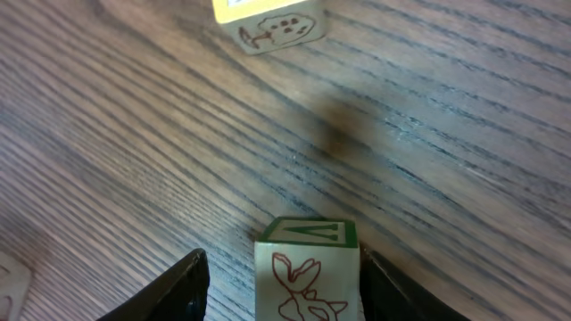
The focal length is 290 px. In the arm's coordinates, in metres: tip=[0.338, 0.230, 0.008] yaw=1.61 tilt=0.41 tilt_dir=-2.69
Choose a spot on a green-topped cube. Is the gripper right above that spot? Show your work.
Green-topped cube: pixel (307, 267)
Going straight down, the gripper lands at: (282, 265)
Error right in the image ≈ 0.009 m
Error up in the image ≈ 0.007 m
Image right, in the arm's axes = (cos(yaw), sin(yaw)) = (cos(1.61), sin(1.61)) = (-0.039, 0.999)
Image up, in the arm's axes = (-sin(yaw), cos(yaw)) = (-0.999, -0.039)
Move = error right · image right + error up · image up = 0.009 · (-0.039, 0.999) + 0.007 · (-0.999, -0.039) = (-0.007, 0.009) m
Goal = tip + move = (0.338, 0.230) + (-0.007, 0.009) = (0.331, 0.239) m
Distance to move = √((-0.007)² + 0.009²) = 0.011 m
Lined up (within 0.02 m)? 0.011 < 0.02, so yes
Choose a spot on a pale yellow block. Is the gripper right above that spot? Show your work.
Pale yellow block: pixel (267, 20)
Going straight down, the gripper lands at: (282, 265)
Error right in the image ≈ -0.005 m
Error up in the image ≈ 0.077 m
Image right, in the arm's axes = (cos(yaw), sin(yaw)) = (cos(1.61), sin(1.61)) = (-0.039, 0.999)
Image up, in the arm's axes = (-sin(yaw), cos(yaw)) = (-0.999, -0.039)
Move = error right · image right + error up · image up = -0.005 · (-0.039, 0.999) + 0.077 · (-0.999, -0.039) = (-0.077, -0.008) m
Goal = tip + move = (0.338, 0.230) + (-0.077, -0.008) = (0.261, 0.222) m
Distance to move = √((-0.077)² + (-0.008)²) = 0.077 m
Lined up (within 0.02 m)? 0.077 ≥ 0.02, so no
